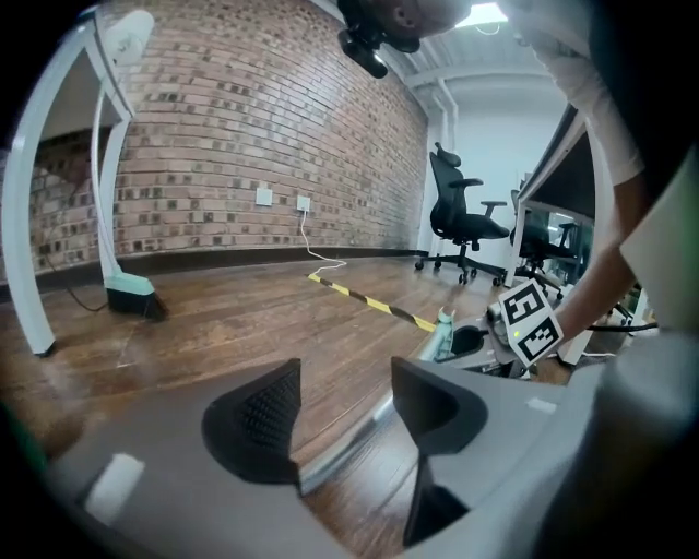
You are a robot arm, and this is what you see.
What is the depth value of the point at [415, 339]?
13.9 in

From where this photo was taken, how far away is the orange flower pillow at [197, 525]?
not in this picture

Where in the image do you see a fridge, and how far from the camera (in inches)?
fridge not found

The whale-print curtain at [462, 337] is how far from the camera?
no whale-print curtain in view

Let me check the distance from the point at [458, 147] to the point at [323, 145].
79.3 in

